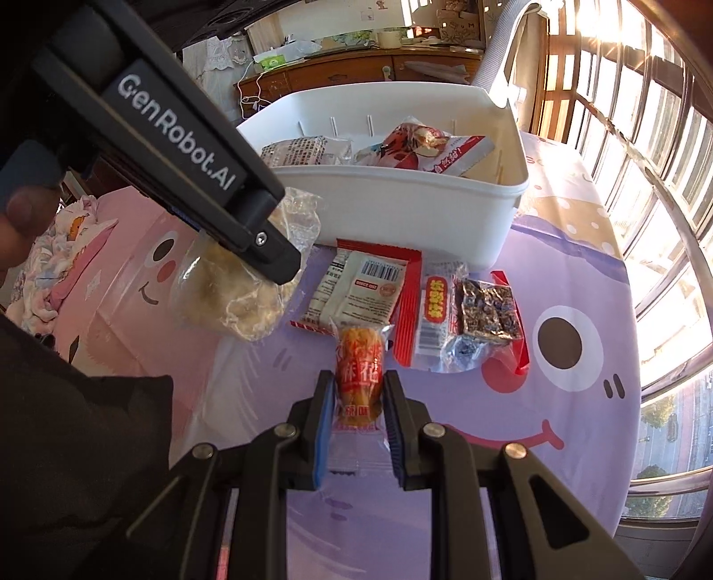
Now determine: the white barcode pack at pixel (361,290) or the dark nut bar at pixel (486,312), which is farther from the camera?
white barcode pack
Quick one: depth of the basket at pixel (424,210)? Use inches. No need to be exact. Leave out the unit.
6
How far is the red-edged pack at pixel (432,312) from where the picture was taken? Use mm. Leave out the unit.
153
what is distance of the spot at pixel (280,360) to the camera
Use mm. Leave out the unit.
190
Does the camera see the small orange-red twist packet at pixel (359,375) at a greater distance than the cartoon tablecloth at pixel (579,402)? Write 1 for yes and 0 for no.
0
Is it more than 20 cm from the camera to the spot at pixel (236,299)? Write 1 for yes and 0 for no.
0
